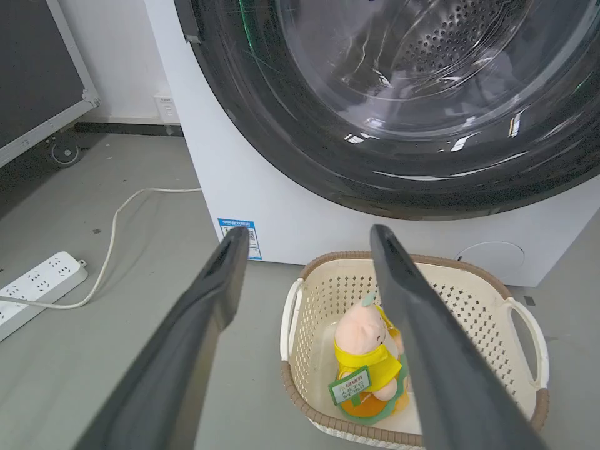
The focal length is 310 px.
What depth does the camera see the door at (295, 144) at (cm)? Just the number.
37.9
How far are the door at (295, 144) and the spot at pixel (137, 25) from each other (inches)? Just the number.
33.6
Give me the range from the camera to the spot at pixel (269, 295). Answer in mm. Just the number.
602
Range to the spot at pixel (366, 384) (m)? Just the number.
0.359
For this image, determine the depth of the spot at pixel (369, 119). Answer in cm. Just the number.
39.7
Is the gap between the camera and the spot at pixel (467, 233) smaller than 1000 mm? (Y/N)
Y
